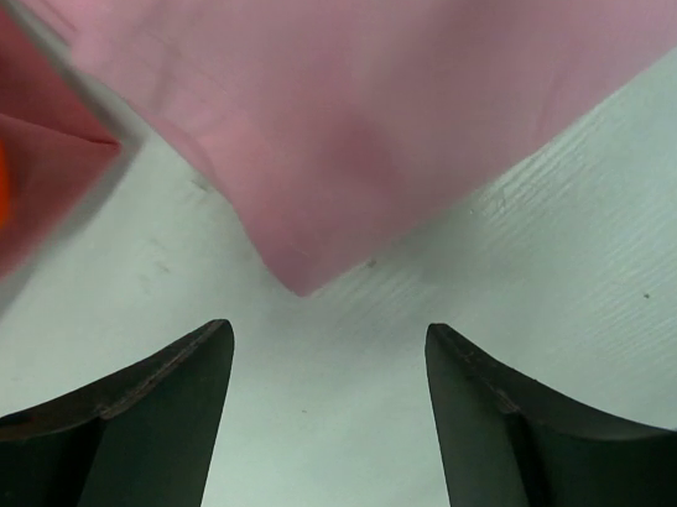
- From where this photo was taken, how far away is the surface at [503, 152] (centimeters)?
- 14.4 centimeters
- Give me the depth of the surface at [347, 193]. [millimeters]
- 156 millimeters
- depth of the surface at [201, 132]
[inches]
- 6.0 inches
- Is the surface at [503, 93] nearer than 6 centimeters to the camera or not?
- no
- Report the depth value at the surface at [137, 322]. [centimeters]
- 18.9 centimeters
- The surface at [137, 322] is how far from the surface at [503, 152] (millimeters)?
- 147 millimeters
